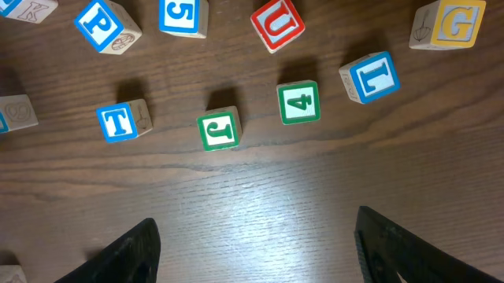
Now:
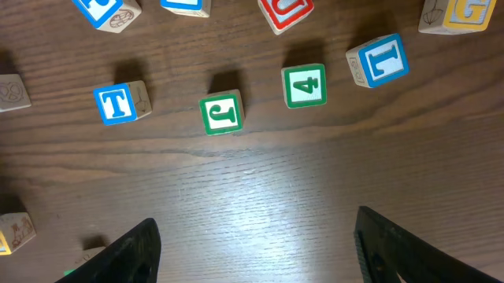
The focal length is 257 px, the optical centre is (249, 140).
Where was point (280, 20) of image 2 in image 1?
[273, 41]
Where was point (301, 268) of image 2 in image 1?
[301, 281]
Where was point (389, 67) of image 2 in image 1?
[380, 84]
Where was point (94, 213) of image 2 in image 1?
[98, 227]
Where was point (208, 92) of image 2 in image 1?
[206, 109]
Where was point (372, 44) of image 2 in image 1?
[363, 61]
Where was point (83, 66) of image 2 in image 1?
[87, 86]
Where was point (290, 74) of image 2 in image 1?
[284, 91]
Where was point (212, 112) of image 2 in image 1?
[209, 129]
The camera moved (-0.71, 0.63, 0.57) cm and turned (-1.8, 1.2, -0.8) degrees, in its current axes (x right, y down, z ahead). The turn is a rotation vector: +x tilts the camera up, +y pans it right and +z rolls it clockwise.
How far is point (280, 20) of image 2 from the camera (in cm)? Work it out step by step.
Match in image 1: (273, 41)
Lens distortion: small
With the camera's turn undone = (273, 41) rotated by (1.8, -1.2, 0.8) degrees = (269, 32)
Disparity in y = 32 − 20 = 12 px
Pixels from centre = 32 − 140 = -108 px
Depth = (focal length × move down − pixels from centre × move ahead) / disparity = (257 × 0.63 − (-108) × 0.57) / 12 = (161.91 − (-61.56)) / 12 = 223.47 / 12 = 18.6 cm
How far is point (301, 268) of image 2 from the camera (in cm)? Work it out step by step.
Match in image 1: (301, 281)
Lens distortion: small
With the camera's turn undone = (301, 281) rotated by (1.8, -1.2, 0.8) degrees = (293, 271)
Disparity in x = 293 − 301 = -8 px, too small to triangulate
Depth by eye ≈ 27.6 cm
